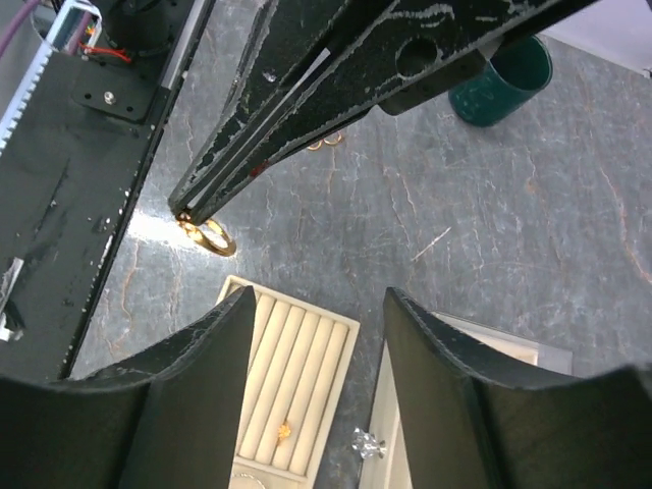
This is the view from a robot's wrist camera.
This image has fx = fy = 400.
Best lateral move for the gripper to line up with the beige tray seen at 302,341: left.
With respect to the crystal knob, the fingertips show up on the left side of the frame.
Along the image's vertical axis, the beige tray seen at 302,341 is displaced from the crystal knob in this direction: up.
